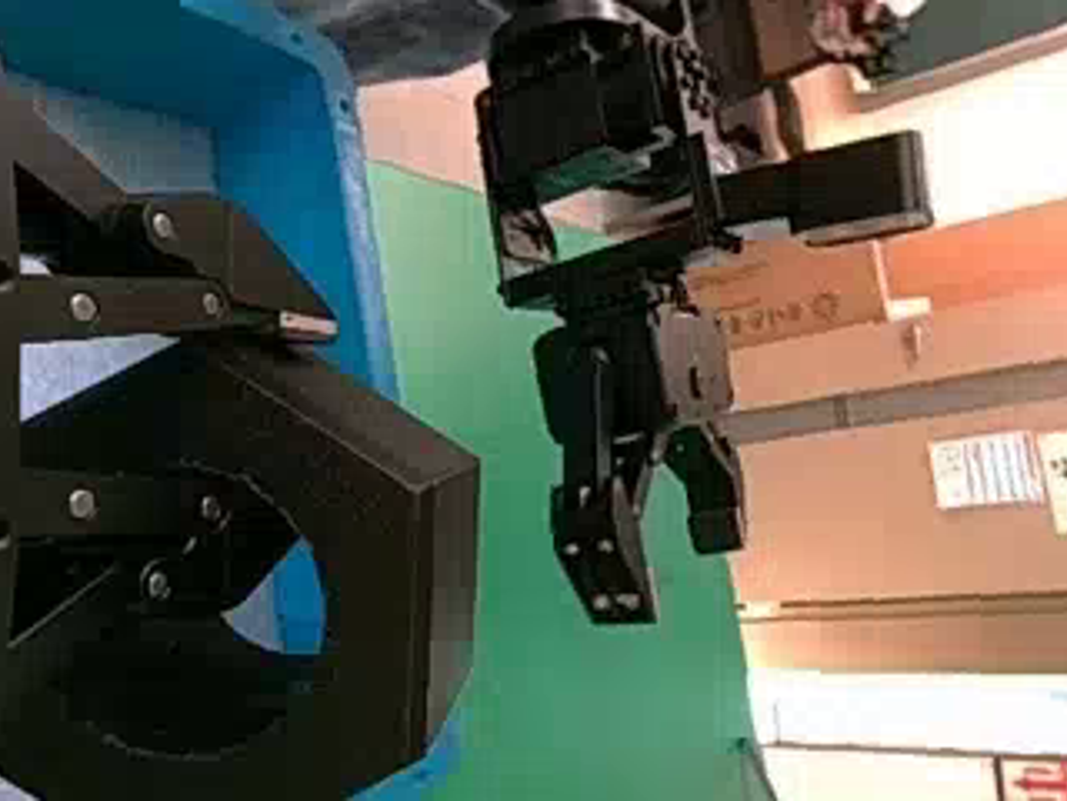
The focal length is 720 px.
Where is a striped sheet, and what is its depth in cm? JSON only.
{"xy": [985, 472], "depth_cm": 215.6}
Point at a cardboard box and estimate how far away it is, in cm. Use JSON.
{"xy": [798, 295], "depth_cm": 243.4}
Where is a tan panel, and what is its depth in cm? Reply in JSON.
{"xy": [848, 502], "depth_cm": 232.2}
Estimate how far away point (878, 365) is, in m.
2.327
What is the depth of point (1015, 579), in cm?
208.2
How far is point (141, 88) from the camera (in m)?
0.344
